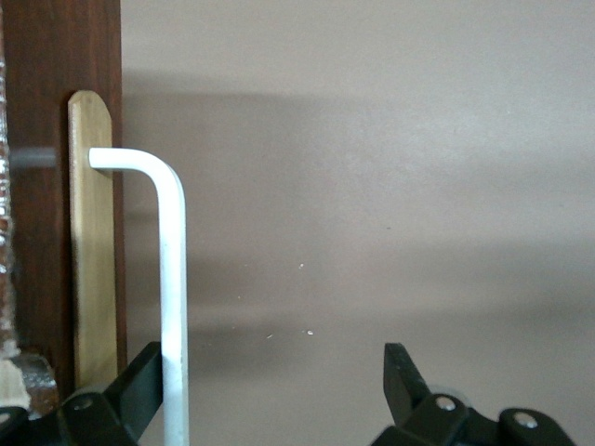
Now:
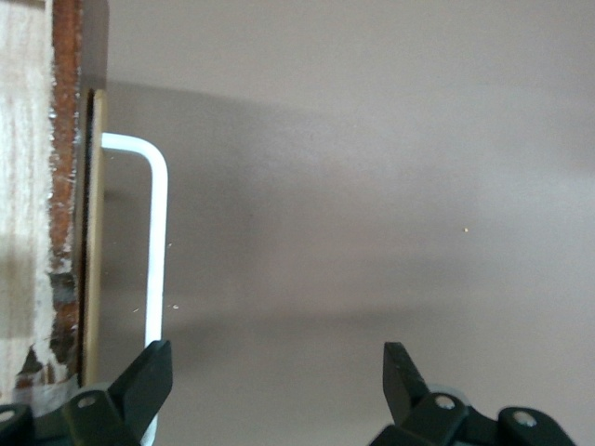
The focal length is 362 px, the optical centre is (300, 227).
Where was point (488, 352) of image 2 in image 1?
out of view
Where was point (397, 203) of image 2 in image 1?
[567, 201]
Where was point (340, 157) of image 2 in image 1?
[491, 151]
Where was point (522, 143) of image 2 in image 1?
out of view
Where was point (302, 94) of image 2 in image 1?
[441, 80]
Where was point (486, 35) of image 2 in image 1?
out of view
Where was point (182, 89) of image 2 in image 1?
[307, 92]
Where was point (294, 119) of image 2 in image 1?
[433, 111]
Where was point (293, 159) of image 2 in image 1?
[434, 158]
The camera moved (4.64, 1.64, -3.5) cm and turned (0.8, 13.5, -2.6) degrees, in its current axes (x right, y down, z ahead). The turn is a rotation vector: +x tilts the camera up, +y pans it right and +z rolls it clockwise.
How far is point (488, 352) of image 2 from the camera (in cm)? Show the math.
Match in image 1: out of view, so can't triangulate
Depth ≈ 41.9 cm
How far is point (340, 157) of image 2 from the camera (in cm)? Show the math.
Match in image 1: (491, 151)
Lens distortion: small
With the camera's turn undone = (491, 151) rotated by (-0.8, -13.5, 2.6) degrees = (395, 169)
Parallax in x = 395 - 340 = 55 px
Pixels from centre = 395 - 300 = 95 px
Depth = (focal length · move right - pixels from centre · move ahead) / parallax = (362 · 4.64 - 95 · (-3.5)) / 55 = (1679.68 - (-332.5)) / 55 = 2012.18 / 55 = 36.6 cm
